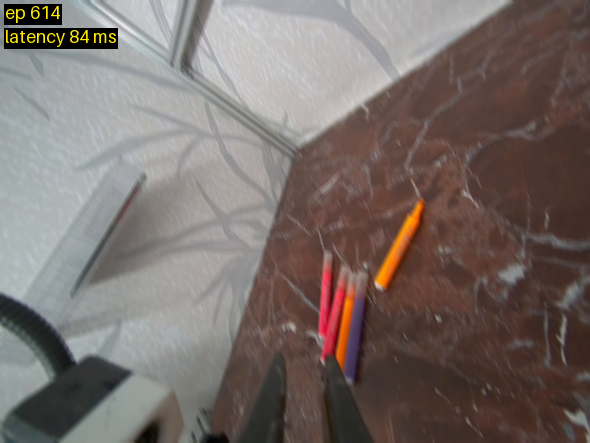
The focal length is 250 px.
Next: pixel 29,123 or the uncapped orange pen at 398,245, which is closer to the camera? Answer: The uncapped orange pen at 398,245
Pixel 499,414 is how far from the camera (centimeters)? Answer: 19.1 cm
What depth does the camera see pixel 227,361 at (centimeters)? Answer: 59.5 cm
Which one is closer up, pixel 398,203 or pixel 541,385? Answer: Pixel 541,385
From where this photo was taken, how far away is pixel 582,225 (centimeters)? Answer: 19.6 cm
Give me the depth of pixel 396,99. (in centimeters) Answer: 46.9 cm
